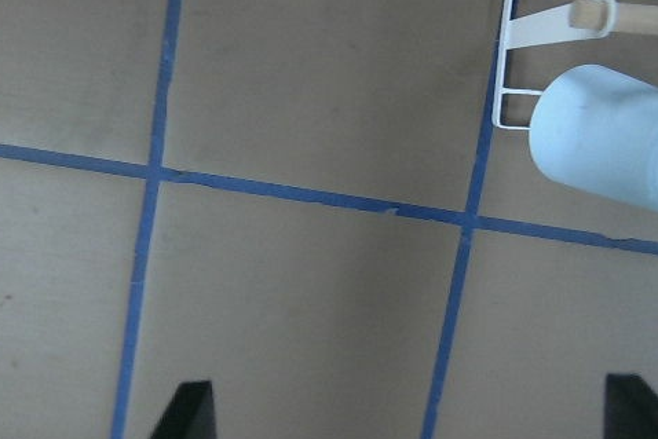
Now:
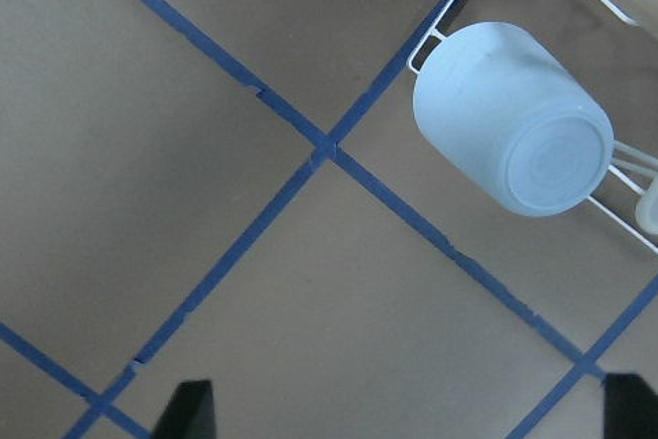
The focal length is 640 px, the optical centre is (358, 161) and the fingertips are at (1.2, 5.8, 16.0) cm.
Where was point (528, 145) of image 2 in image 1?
out of view
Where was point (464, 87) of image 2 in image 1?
[581, 141]
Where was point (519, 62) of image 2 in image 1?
[613, 101]
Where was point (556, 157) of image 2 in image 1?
out of view
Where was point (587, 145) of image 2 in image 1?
out of view
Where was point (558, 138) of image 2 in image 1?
out of view
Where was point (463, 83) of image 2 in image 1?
[577, 138]
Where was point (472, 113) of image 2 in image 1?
[602, 159]
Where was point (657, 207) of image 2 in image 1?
out of view
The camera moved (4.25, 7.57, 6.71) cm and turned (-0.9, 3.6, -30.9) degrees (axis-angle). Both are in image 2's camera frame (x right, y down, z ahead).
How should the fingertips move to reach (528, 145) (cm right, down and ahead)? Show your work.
In image 1: out of view, so can't triangulate
Depth ~ 26.1 cm
Right of the camera = (x - centre x) * depth / focal length = (528 - 358) * 26.1 / 640 = 6.9 cm
Down from the camera = (y - centre y) * depth / focal length = (145 - 161) * 26.1 / 640 = -0.7 cm
Offset = (right, down, depth) - fingertips = (6.9, -0.7, 26.1) - (1.2, 5.8, 16.0) = (5.7, -6.5, 10.1) cm
Between the fingers? no
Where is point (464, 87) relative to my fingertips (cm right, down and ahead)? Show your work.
In image 1: (581, 141)
Lens distortion: small
Corrected for the turn = (581, 141) rotated by (0.9, -3.6, 30.9) degrees = (520, 236)
Disparity in y = 236 - 87 = 149 px
Pixels from centre = 236 - 161 = 75 px
Depth = (focal length * move down - pixels from centre * move ahead) / disparity = (640 * 7.57 - 75 * 6.71) / 149 = (4844.8 - 503.25) / 149 = 4341.55 / 149 = 29.1 cm
Right of the camera = (x - centre x) * depth / focal length = (464 - 358) * 29.1 / 640 = 4.8 cm
Down from the camera = (y - centre y) * depth / focal length = (87 - 161) * 29.1 / 640 = -3.4 cm
Offset = (right, down, depth) - fingertips = (4.8, -3.4, 29.1) - (1.2, 5.8, 16.0) = (3.6, -9.2, 13.1) cm
Between the fingers? no
